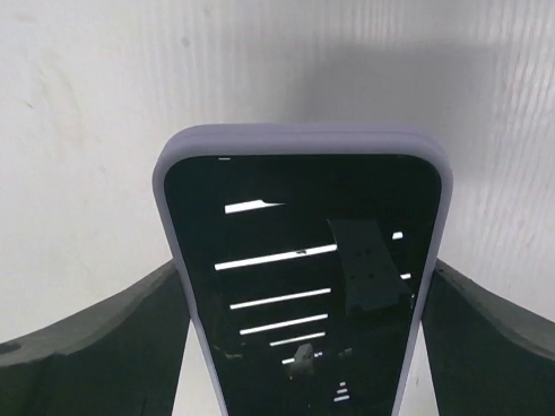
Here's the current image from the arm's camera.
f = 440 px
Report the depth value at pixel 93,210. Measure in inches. around 10.2in
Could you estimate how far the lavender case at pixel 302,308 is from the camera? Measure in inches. around 5.4in
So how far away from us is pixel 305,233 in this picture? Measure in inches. around 4.7in
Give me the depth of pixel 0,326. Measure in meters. around 0.326m
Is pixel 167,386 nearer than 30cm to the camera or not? yep
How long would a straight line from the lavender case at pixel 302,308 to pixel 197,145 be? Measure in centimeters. around 6.1cm
